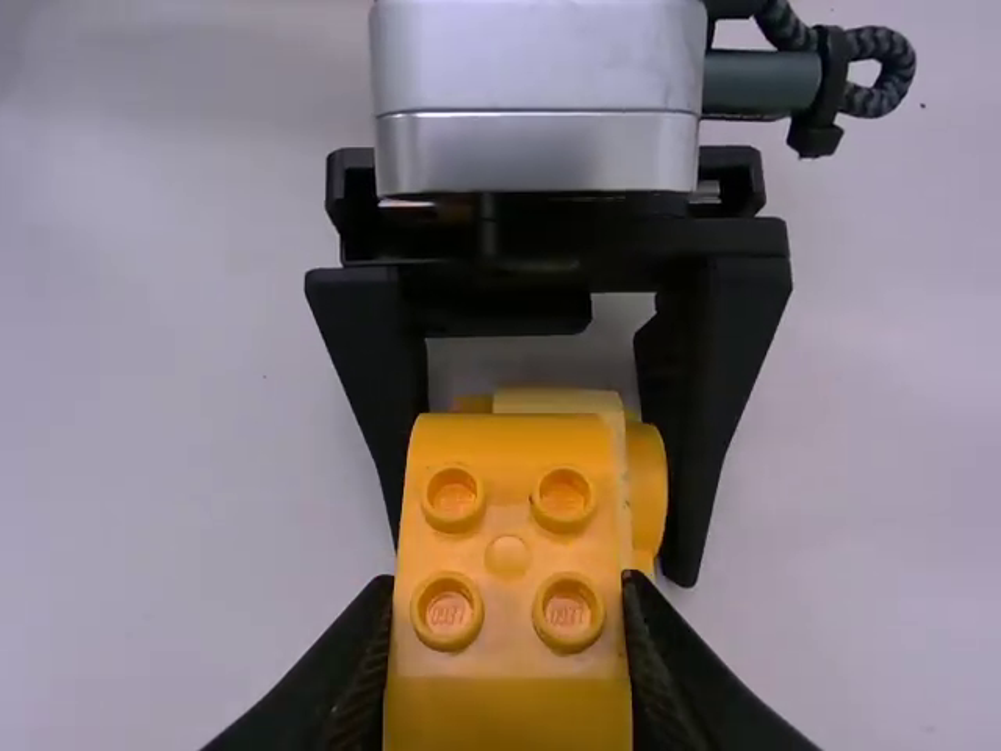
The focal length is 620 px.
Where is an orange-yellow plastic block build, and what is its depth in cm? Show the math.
Pixel: (537, 488)
Edge pixels: (398, 563), (619, 582)
Apparent size = sqrt((619 - 398)^2 + (582 - 563)^2) = 222 px
True size ≈ 3.2 cm
Distance from the camera = focal length * true size / apparent size = 620 * 3.2 / 222 = 8.9 cm
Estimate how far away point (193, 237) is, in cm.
22.9
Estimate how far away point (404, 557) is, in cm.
8.9
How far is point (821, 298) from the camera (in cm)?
22.5
